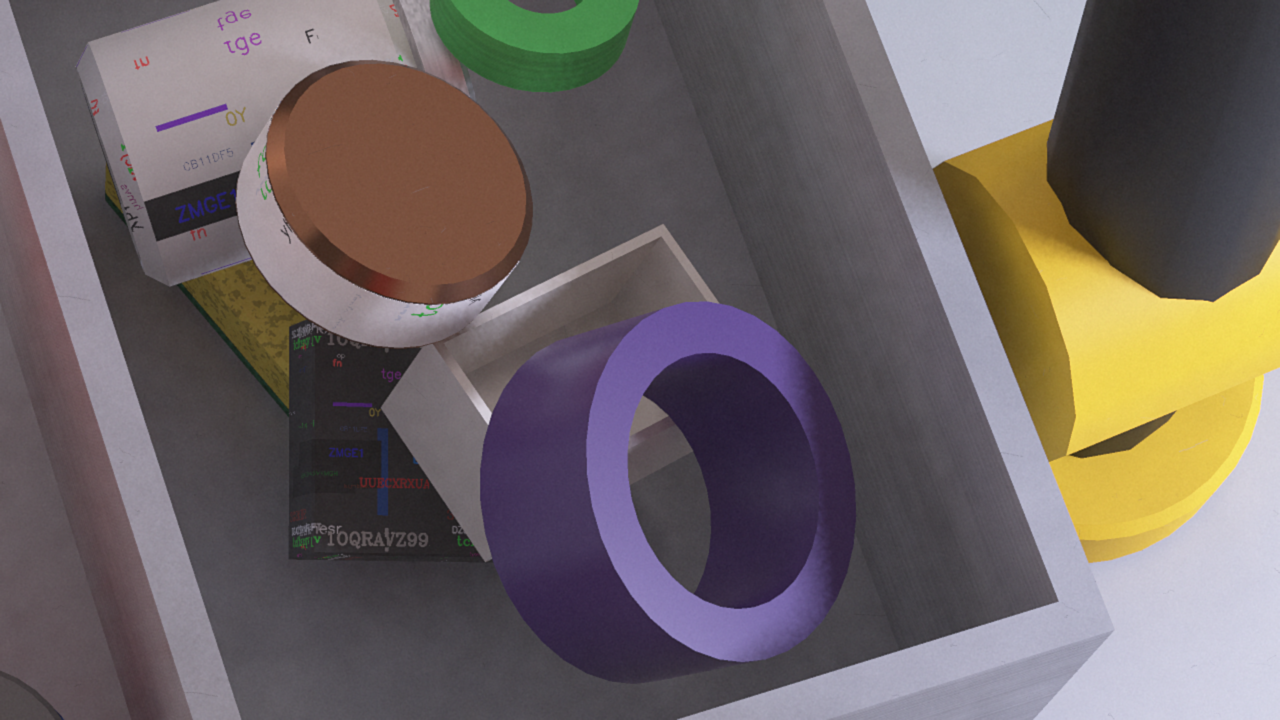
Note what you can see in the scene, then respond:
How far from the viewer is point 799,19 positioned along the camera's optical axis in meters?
1.195

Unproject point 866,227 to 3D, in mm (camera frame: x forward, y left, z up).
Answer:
(1187, -70, 41)

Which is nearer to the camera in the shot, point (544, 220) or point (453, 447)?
point (453, 447)

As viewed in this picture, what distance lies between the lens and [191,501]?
1259 mm

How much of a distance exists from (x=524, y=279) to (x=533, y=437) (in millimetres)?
198

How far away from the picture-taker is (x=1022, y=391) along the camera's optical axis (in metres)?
1.195

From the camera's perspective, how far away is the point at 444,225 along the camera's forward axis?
1.138 m

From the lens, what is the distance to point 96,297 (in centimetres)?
110.2

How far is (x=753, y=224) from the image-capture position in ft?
4.277

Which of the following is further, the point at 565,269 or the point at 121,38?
the point at 565,269

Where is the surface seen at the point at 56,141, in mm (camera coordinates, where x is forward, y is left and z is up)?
(1296, 196, 73)

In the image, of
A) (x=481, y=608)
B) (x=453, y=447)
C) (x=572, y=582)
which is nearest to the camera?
(x=572, y=582)

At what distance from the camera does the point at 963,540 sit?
3.871ft

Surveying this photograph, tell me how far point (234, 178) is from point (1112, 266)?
0.883 ft

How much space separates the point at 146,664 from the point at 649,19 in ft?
1.071

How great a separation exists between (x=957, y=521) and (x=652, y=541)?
13.5 cm

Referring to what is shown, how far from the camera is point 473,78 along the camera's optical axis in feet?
4.351
